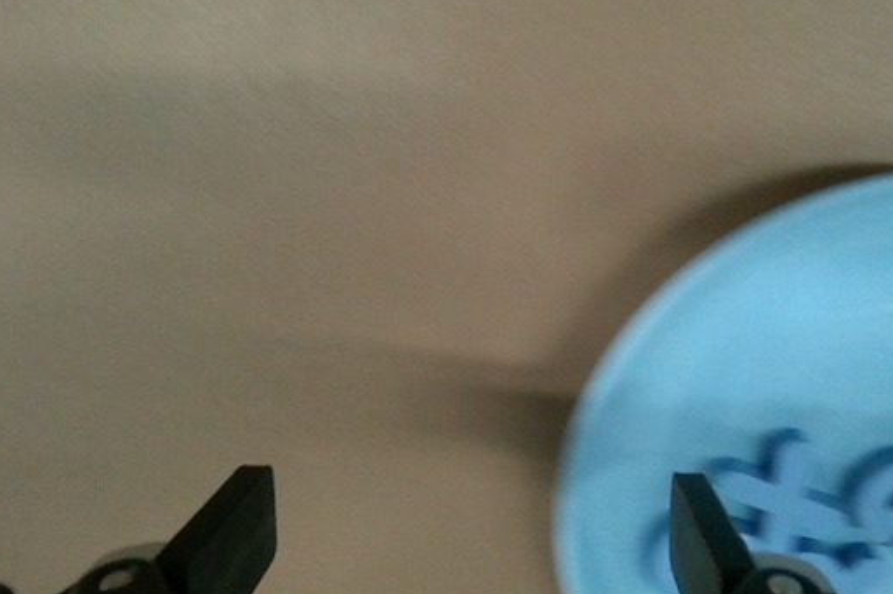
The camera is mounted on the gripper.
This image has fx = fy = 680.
The approach-axis offset between the TCP and the blue plate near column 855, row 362 is 1.2 in.
To be in line with the blue plate, the fingertips should slide 4.2 in right.
Viewed through the wrist-mounted camera, the blue plate is displaced vertically from the gripper's boresight by 1.1 in up.
